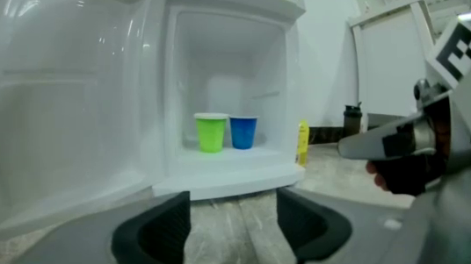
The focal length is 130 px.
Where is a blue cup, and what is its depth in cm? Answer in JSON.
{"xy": [243, 132], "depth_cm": 27.8}
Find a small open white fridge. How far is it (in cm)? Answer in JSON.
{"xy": [233, 167], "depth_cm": 24.0}
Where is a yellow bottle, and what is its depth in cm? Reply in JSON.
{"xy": [303, 143], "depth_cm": 31.2}
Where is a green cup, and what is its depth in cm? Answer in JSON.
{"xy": [211, 132], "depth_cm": 25.2}
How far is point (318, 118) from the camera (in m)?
0.58
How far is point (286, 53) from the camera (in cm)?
23.9
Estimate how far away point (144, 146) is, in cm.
17.1
